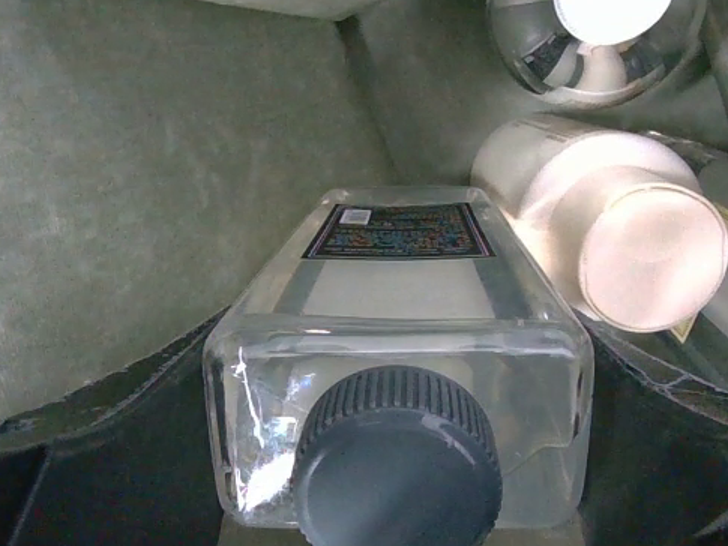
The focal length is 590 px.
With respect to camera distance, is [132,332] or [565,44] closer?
[132,332]

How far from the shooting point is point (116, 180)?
0.16 m

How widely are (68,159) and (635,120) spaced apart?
26.2 cm

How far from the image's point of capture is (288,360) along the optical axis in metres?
0.10

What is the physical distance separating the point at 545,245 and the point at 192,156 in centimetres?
11.6

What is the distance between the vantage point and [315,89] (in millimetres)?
263

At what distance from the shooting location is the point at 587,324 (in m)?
0.13

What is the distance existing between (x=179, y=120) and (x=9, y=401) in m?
0.09

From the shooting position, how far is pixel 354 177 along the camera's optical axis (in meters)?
0.28

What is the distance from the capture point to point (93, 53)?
15.6cm

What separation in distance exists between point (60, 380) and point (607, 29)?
15.9cm

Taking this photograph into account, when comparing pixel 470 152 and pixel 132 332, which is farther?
pixel 470 152

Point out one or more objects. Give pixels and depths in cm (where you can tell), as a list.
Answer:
- clear rectangular bottle (400, 287)
- cream-white jar (617, 219): 16.7 cm
- dark cap (400, 474): 8.8 cm
- silvery nozzle-topped bottle (598, 2): 14.8 cm

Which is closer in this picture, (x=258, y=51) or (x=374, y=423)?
(x=374, y=423)

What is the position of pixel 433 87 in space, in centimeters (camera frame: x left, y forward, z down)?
(-3.9, 32.2, -10.3)

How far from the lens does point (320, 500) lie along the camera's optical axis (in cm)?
8.9

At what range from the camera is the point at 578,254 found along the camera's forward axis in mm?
173

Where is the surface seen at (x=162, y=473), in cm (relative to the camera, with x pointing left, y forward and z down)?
(3.1, 9.5, 3.1)
